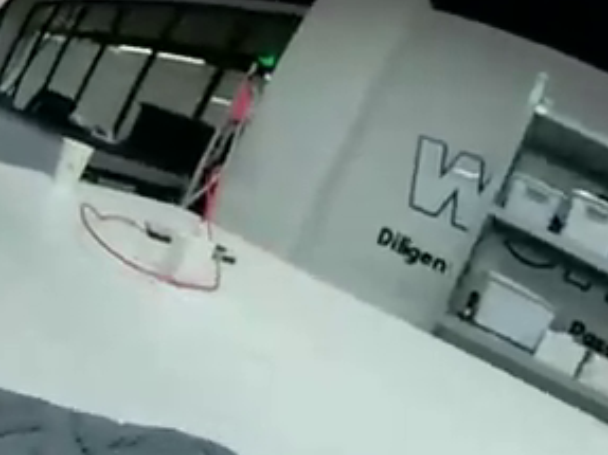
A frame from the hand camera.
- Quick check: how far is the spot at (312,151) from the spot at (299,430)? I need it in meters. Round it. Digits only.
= 2.6
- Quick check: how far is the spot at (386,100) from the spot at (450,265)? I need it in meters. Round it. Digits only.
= 1.1
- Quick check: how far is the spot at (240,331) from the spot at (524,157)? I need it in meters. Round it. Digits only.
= 2.4
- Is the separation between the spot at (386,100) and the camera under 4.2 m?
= Yes.
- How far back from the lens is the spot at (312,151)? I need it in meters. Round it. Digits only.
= 2.8
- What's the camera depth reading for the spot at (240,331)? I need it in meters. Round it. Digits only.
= 0.4
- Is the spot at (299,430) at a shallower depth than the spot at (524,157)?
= Yes.
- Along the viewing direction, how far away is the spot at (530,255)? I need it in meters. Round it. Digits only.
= 2.3
